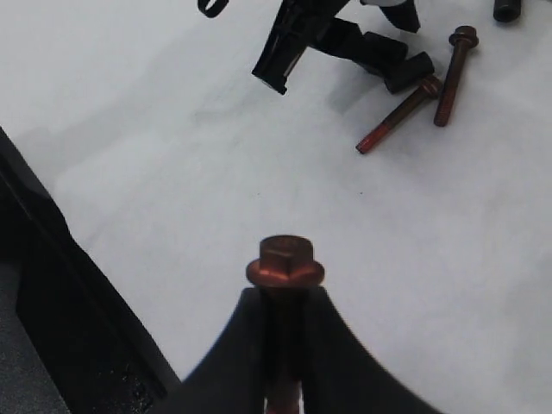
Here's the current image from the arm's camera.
Could you estimate how far the upright bolt near (285, 263) is from the camera?
a. 51 mm
b. 100 mm
-> b
Can you tell how far the point at (224, 164) is from the camera?
a. 357 mm
b. 208 mm
-> a
Which sits closer to the camera, the point at (88, 155) or the point at (360, 386), in this frame?
a. the point at (360, 386)
b. the point at (88, 155)
-> a
Between the point at (7, 181) and the point at (34, 361), what's closest to the camera?
a. the point at (7, 181)
b. the point at (34, 361)
-> b
The upright bolt near (285, 263) from the point at (360, 386), distance?
a. 73 mm
b. 35 mm
-> b
Can you estimate how far the point at (404, 328) is from the point at (7, 181)?
a. 402 mm
b. 251 mm
-> a
